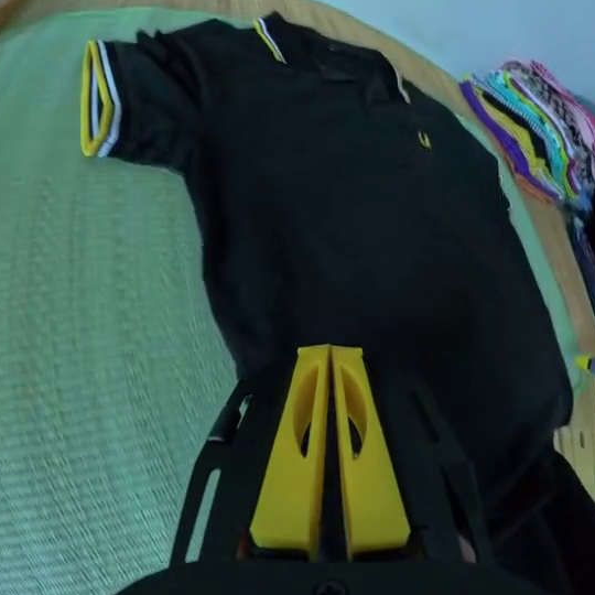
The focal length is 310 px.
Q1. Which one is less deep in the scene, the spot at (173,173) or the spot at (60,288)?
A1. The spot at (60,288).

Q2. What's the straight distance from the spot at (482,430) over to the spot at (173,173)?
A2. 39.3 cm.

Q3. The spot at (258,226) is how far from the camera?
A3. 24.8 cm.

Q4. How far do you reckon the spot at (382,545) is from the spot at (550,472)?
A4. 41.3 cm.

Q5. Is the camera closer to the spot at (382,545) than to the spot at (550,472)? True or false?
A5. True.

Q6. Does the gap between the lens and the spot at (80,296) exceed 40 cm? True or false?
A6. False.

